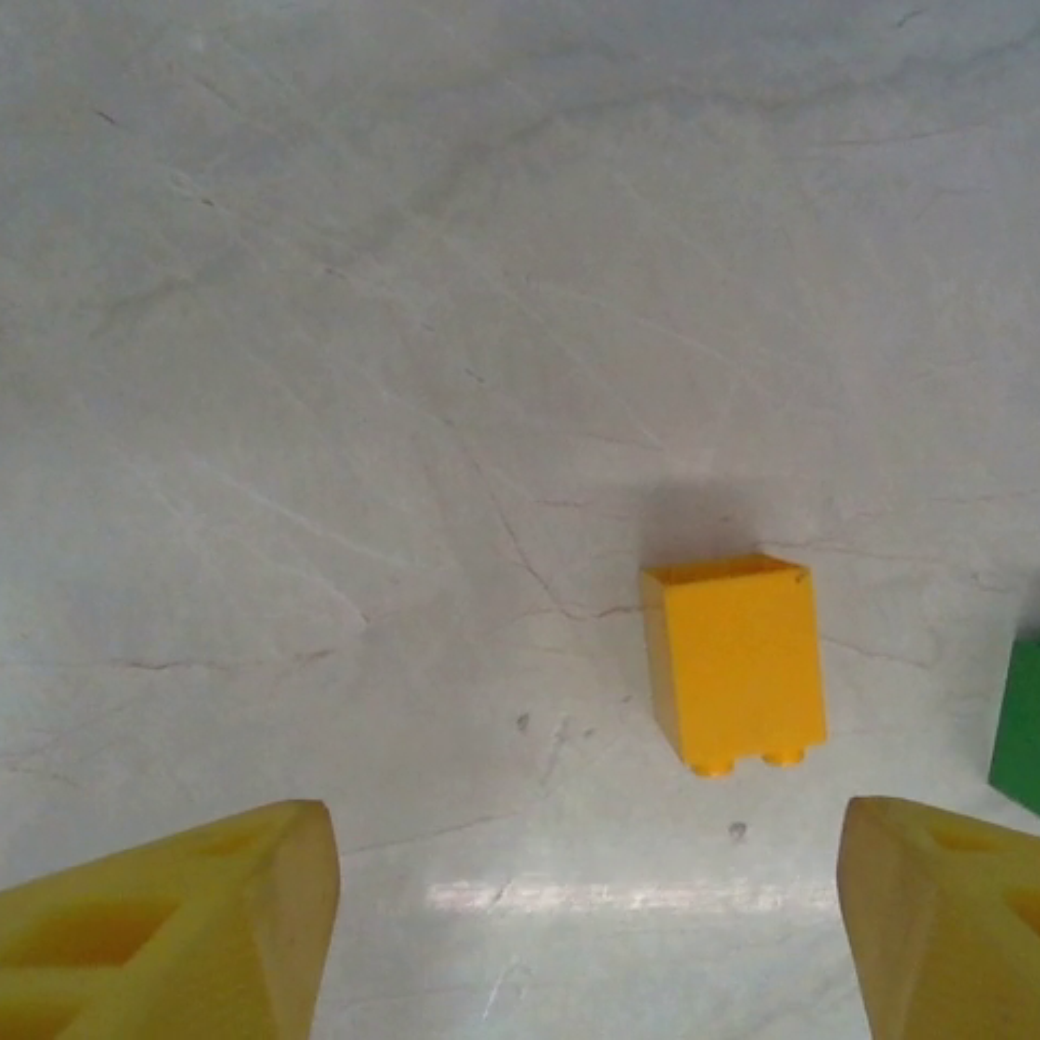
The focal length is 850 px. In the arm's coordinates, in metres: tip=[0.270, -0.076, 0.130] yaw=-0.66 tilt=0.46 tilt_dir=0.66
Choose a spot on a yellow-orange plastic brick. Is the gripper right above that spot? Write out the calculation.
Yellow-orange plastic brick: at (733, 661)
Going straight down, the gripper lands at: (525, 663)
Error right in the picture ≈ 0.042 m
Error up in the picture ≈ 0.005 m
Picture right, in the arm's axes = (cos(yaw), sin(yaw)) = (cos(-0.66), sin(-0.66)) = (0.790, -0.613)
Picture up, in the arm's axes = (-sin(yaw), cos(yaw)) = (0.613, 0.790)
Move = error right × picture right + error up × picture up = 0.042 × (0.790, -0.613) + 0.005 × (0.613, 0.790) = (0.036, -0.022) m
New position = tip + move = (0.270, -0.076) + (0.036, -0.022) = (0.306, -0.098) m
Length of the move = √(0.036² + (-0.022)²) = 0.042 m
Lined up (within 0.02 m)? 0.042 ≥ 0.02, so no
